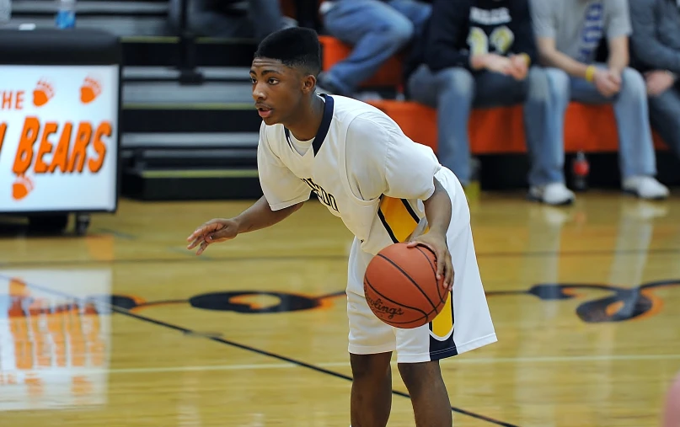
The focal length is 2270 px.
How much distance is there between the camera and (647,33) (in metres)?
17.6

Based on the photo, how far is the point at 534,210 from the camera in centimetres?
1590

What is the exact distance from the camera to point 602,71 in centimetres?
1689

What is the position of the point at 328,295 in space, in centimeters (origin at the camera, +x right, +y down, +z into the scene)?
(-5, 37, 1022)

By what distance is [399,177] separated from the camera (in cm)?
557

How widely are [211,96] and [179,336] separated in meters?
9.23

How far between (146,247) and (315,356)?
4.53 metres

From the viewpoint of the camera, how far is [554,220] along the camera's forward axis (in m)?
14.9

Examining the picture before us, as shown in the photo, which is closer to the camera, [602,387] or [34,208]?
[602,387]

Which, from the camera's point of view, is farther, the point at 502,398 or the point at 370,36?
the point at 370,36

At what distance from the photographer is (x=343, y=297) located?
1010cm

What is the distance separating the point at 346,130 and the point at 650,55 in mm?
12189

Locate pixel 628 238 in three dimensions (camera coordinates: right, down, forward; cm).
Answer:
(170, 15, 1341)

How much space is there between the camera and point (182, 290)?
10.3 meters

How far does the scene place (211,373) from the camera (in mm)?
7664

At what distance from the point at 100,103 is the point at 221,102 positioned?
487 centimetres

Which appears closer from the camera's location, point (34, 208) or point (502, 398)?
point (502, 398)

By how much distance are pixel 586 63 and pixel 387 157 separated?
39.3 feet

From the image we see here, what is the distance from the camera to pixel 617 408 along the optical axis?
6.96 meters

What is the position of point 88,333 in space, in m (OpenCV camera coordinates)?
(-0.97, 0.46, 8.74)

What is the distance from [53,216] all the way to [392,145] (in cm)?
801

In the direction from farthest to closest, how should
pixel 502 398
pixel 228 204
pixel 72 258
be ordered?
pixel 228 204 → pixel 72 258 → pixel 502 398

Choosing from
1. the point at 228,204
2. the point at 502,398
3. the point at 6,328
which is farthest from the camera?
the point at 228,204
